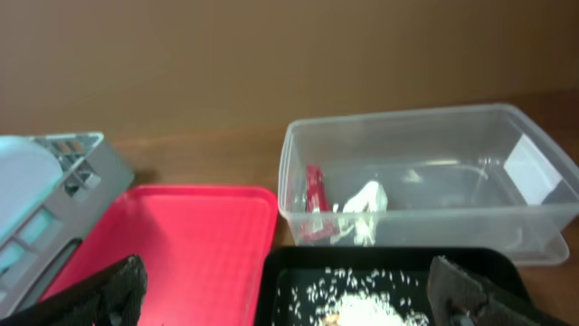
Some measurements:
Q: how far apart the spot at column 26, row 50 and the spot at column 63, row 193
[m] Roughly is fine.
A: Around 0.34 m
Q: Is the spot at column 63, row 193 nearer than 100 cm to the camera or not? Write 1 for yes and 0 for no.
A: 1
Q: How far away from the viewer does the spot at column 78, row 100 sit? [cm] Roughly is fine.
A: Around 63 cm
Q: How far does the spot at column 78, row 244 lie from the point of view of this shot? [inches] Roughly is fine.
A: Around 18 in
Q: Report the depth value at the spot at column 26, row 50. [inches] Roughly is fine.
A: Around 22 in
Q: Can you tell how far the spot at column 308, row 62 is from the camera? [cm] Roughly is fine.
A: Around 56 cm
